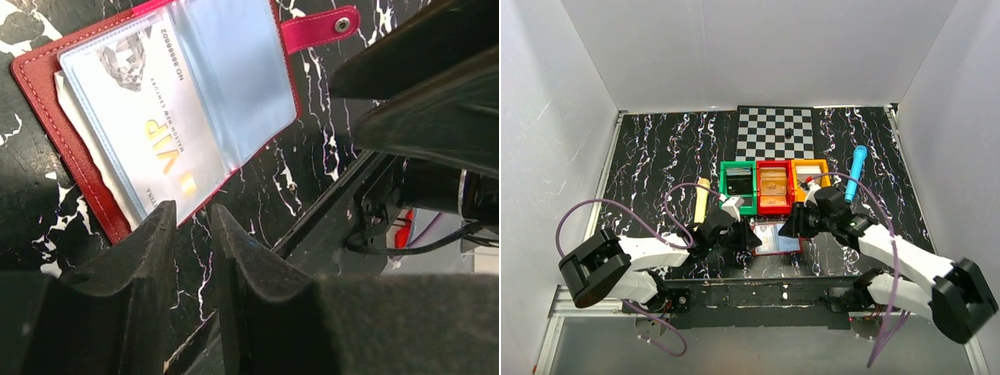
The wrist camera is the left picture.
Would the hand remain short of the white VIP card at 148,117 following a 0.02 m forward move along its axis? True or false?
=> true
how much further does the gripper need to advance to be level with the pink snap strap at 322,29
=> approximately 0.141 m
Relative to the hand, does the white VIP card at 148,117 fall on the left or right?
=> left
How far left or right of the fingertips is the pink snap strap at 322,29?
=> right by 0.083 m
